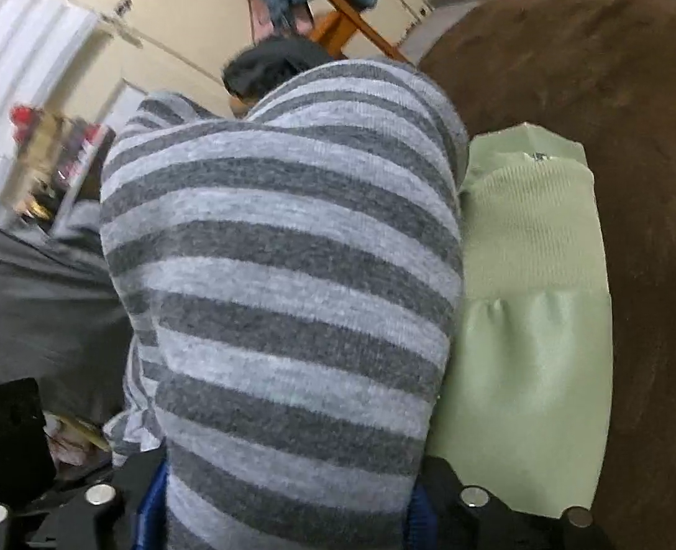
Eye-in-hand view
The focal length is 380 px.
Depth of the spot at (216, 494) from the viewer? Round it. Around 7 centimeters
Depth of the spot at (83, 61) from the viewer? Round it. Around 91 centimeters
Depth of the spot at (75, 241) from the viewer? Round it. Around 62 centimeters
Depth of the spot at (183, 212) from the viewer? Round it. Around 8 centimeters
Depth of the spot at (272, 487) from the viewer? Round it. Around 7 centimeters
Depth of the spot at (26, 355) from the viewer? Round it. Around 59 centimeters
